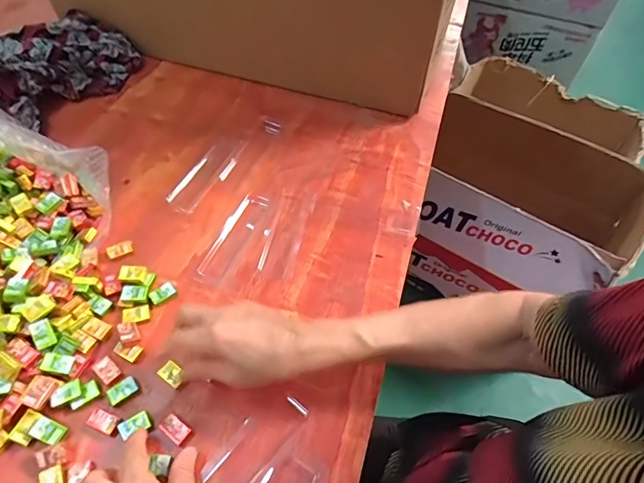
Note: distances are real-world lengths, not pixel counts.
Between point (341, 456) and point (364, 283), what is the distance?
7.03 inches

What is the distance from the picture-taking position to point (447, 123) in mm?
1081

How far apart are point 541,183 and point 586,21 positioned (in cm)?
96.3

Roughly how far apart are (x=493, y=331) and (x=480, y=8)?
67.94 inches

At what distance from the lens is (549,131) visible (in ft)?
3.508

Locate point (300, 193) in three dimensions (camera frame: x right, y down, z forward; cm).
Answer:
(-2.7, -6.0, 55.1)

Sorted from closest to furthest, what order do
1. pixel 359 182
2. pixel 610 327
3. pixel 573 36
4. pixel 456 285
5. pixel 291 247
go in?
1. pixel 610 327
2. pixel 291 247
3. pixel 359 182
4. pixel 456 285
5. pixel 573 36

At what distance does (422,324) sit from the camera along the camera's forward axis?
37.0cm

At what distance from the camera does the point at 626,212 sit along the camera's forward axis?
1.104 m

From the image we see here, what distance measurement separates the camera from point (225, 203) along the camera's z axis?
1.765 ft

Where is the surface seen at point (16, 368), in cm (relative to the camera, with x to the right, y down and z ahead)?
(-27.4, 11.4, 39.0)

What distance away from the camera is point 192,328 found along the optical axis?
1.194 ft

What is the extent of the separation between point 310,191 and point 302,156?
6.8 centimetres

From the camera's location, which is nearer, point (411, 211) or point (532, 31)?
point (411, 211)

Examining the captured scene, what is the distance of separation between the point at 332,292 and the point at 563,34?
179.5 centimetres

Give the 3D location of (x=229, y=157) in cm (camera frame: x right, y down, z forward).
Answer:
(-12.2, -11.0, 57.1)

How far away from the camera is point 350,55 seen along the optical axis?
0.661 m

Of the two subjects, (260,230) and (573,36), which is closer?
(260,230)

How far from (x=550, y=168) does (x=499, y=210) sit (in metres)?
0.296

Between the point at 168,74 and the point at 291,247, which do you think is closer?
the point at 291,247

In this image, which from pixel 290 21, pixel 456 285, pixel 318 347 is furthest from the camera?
pixel 456 285

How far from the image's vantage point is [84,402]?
1.296ft

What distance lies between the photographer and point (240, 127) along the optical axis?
1.998ft
